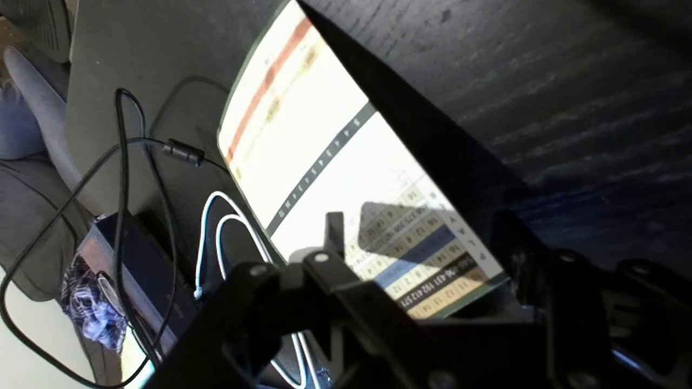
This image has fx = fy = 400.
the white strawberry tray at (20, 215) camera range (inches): Can't see any white strawberry tray
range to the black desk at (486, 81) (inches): 6
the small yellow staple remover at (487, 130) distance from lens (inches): Not in view
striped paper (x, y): (319, 125)
